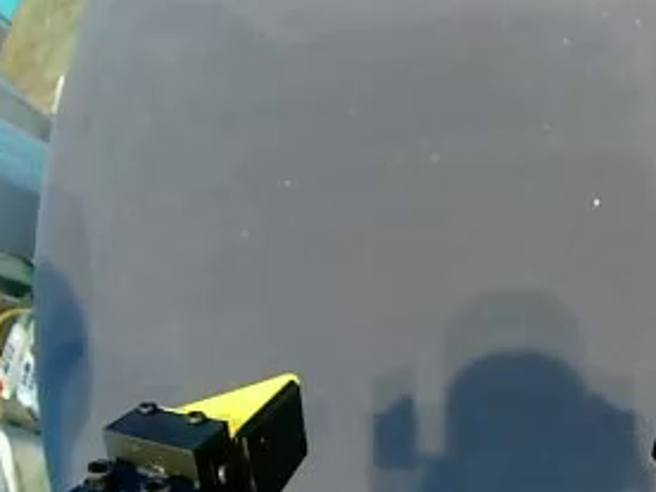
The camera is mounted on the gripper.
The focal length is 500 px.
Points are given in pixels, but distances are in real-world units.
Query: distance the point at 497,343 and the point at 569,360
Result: 3.6 centimetres.
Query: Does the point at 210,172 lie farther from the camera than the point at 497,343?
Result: Yes.
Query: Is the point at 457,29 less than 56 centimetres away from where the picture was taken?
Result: Yes.
